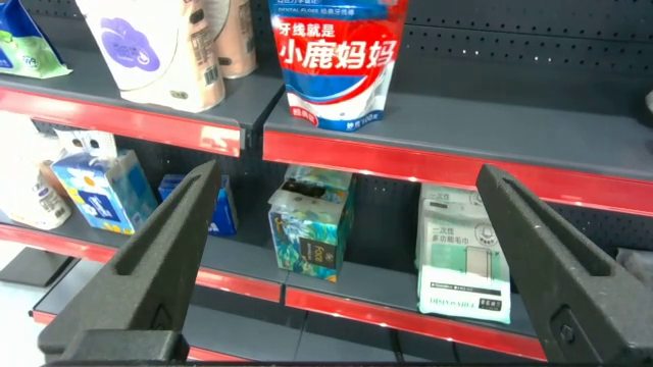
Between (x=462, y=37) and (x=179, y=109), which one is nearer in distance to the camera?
(x=179, y=109)

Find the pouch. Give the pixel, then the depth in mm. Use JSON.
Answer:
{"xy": [337, 61], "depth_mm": 386}

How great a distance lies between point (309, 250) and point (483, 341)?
1.247 feet

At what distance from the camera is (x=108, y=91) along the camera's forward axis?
483 millimetres

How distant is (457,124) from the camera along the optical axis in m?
0.45

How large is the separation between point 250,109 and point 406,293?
0.48m

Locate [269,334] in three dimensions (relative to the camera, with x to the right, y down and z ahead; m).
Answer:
(-0.151, 0.401, 0.935)

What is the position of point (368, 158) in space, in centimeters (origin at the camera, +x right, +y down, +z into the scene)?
(5.6, -4.0, 42.3)

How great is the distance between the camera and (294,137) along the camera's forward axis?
0.43 meters

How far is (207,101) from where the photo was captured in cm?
44.9

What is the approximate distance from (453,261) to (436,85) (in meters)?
0.35

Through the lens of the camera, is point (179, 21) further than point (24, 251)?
No

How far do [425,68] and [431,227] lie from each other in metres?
0.32

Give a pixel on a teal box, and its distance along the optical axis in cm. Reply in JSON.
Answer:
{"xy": [310, 224], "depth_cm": 59.7}

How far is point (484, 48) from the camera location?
23.37 inches

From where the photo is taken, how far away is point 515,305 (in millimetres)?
688

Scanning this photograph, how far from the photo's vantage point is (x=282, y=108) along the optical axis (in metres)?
0.48

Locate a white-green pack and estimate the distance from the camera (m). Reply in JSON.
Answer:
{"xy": [464, 259], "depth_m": 0.667}

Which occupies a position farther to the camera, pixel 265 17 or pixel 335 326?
pixel 335 326

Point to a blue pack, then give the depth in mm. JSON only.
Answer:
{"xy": [102, 189], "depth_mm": 677}

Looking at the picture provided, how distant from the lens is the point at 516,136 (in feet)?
1.42
